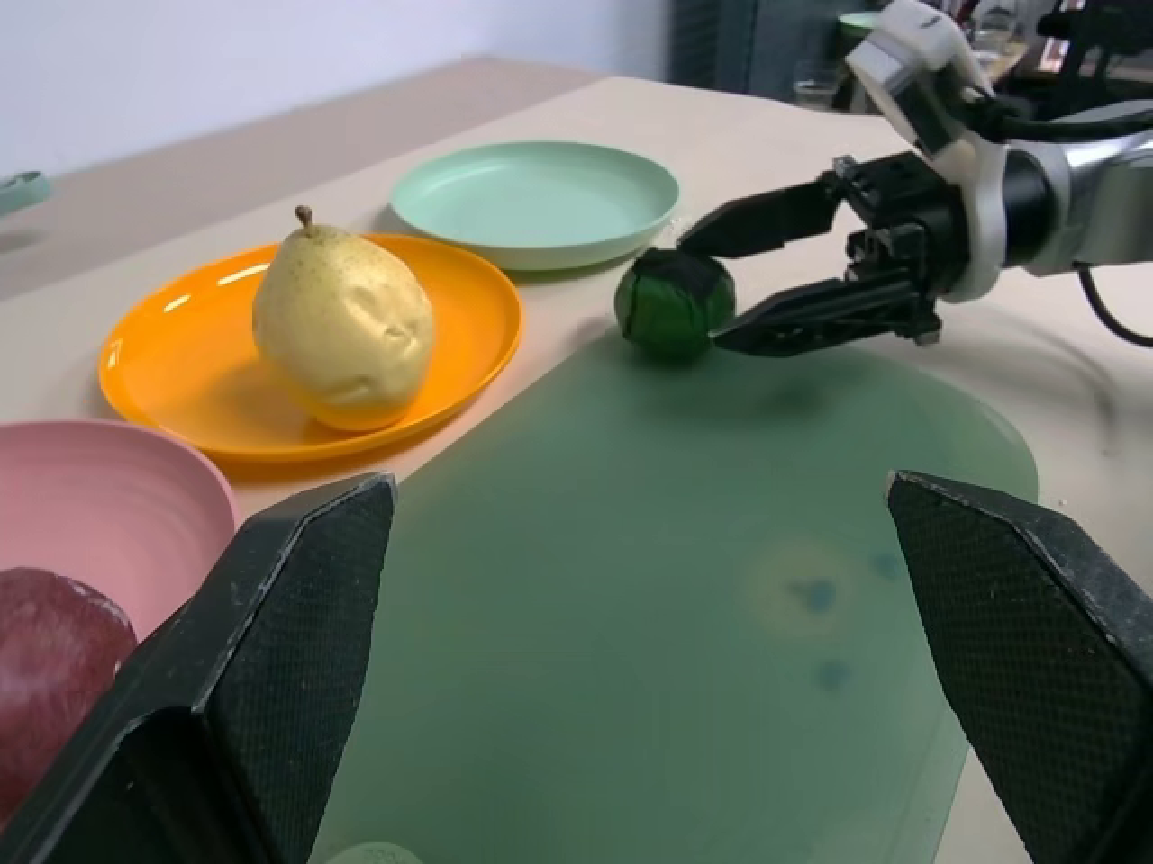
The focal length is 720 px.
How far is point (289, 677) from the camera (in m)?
0.067
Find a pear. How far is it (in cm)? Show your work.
Location: (343, 314)
Edges: (261, 286), (424, 374)
Size in the image = √((424 − 261)² + (374 − 286)²) = 185 px
Real size ≈ 7.0 cm
Depth = focal length × real size ÷ size in the image = 720 × 7.0 ÷ 185 = 27.2 cm
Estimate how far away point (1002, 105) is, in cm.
25.7
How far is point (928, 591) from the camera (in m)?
0.091
